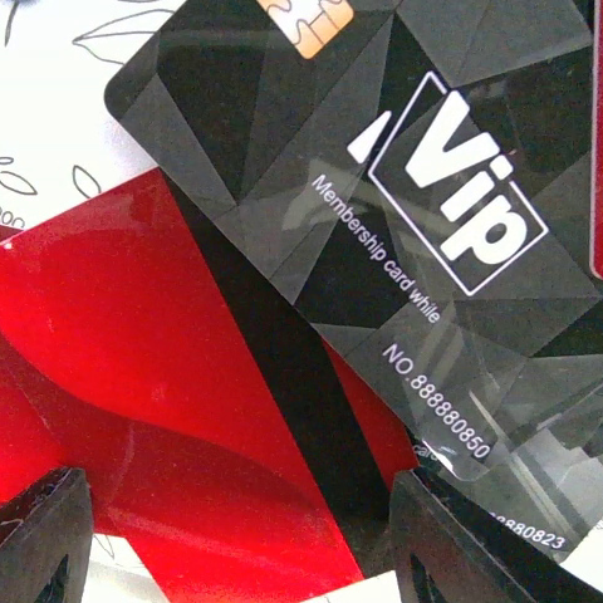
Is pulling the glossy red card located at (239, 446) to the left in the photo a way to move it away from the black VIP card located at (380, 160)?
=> yes
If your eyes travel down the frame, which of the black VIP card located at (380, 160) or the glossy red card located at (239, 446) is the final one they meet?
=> the glossy red card
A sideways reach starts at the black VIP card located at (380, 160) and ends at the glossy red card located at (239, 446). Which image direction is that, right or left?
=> left
